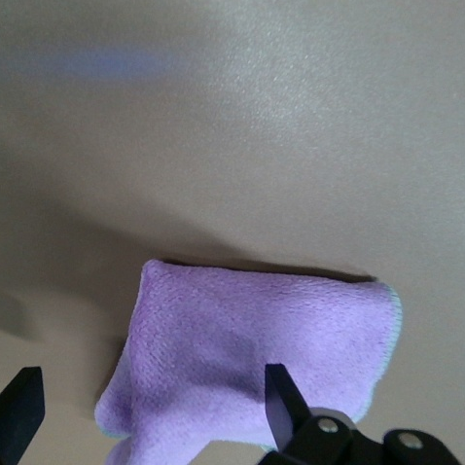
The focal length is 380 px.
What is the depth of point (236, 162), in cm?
14.9
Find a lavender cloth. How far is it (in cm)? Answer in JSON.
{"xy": [185, 389], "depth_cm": 15.2}
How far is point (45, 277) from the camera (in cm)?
16.6
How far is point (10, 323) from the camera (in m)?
0.175
